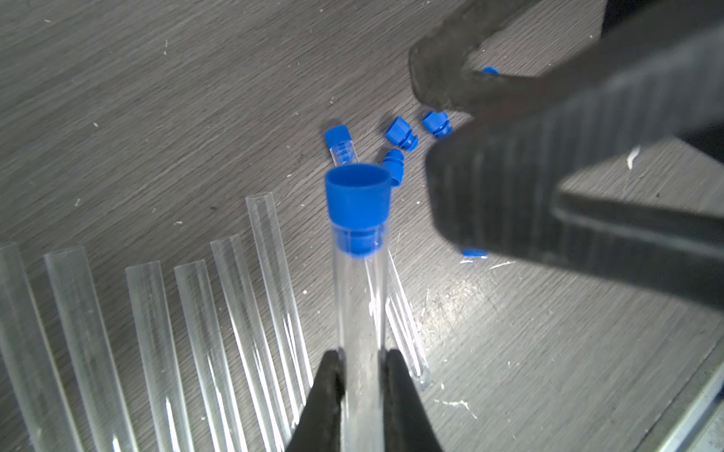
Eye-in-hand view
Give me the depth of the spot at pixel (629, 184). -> ~23.4 cm.
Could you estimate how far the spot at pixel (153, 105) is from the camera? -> ~16.3 cm.
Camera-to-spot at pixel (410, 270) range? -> ~19.2 cm.
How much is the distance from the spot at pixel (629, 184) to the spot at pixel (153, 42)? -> ~35.5 cm.
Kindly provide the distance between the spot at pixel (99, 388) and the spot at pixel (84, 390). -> ~0.7 cm.
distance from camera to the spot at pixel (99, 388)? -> ~15.3 cm.
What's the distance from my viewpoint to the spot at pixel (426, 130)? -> ~19.8 cm.
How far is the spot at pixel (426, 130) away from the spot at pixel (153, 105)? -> ~17.3 cm.
